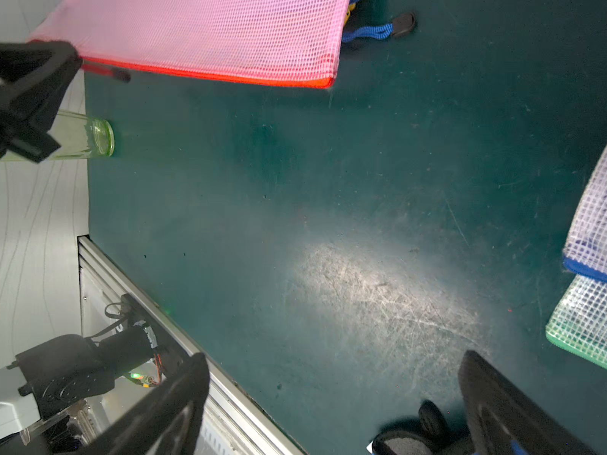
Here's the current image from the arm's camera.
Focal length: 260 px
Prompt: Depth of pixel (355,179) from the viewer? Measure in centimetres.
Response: 22.7 cm

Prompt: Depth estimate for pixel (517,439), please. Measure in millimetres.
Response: 60 mm

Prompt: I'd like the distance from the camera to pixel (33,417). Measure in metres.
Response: 0.349 m

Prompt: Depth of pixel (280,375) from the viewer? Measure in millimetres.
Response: 317 mm

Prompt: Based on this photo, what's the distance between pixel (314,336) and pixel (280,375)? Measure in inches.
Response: 3.2 in

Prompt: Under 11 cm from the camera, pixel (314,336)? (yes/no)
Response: no

